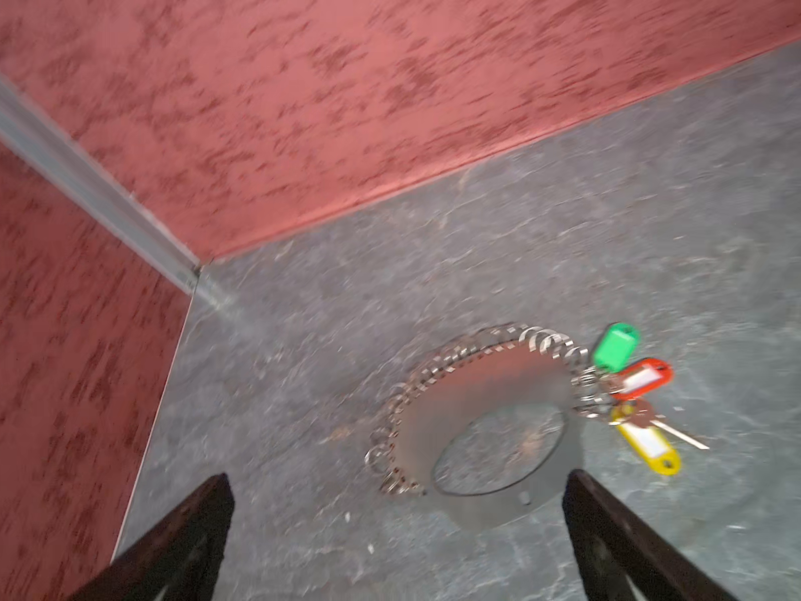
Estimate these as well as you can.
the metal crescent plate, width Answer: 14.7 centimeters
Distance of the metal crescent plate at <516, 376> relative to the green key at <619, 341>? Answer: 8.8 centimeters
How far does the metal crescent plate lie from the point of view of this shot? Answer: 29.6 centimeters
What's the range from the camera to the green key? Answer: 28.3 centimeters
